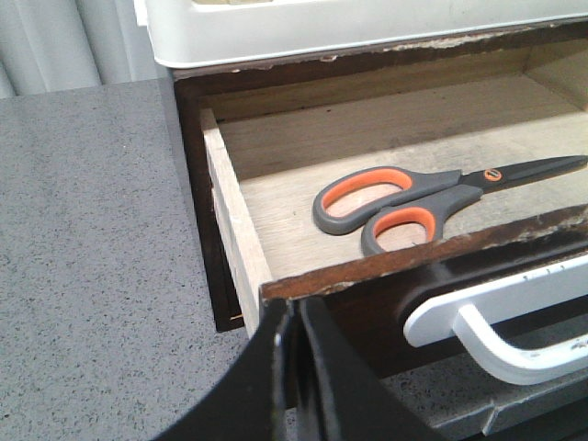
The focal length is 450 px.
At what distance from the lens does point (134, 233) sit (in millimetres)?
447

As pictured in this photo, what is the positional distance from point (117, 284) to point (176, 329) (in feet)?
0.255

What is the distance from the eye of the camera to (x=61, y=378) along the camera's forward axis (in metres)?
0.326

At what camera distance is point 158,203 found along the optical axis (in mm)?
484

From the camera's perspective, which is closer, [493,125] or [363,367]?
[363,367]

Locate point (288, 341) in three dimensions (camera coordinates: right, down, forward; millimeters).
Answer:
(-1, 30, 94)

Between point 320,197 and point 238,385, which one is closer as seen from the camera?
point 238,385

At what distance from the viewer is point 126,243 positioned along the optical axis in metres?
0.436

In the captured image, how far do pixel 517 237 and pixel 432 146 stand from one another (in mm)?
186

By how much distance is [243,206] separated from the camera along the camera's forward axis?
196mm

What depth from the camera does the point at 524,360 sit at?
157 millimetres

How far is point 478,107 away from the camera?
1.252ft

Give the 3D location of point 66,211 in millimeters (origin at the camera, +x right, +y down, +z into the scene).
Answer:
(-238, 12, 474)

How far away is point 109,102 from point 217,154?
52.0 centimetres

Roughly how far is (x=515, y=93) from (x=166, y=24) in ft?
1.034

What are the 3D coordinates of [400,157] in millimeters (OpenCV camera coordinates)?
(78, -31, 332)

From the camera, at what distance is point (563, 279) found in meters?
0.181

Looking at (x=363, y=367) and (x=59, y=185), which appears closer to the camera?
(x=363, y=367)

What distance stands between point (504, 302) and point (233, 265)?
11.9cm

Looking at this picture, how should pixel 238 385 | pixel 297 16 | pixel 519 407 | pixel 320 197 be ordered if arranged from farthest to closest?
pixel 519 407
pixel 320 197
pixel 297 16
pixel 238 385

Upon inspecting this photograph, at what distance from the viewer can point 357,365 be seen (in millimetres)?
77

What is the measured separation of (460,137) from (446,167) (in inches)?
1.61

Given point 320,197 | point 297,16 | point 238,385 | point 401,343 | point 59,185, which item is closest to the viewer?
point 238,385
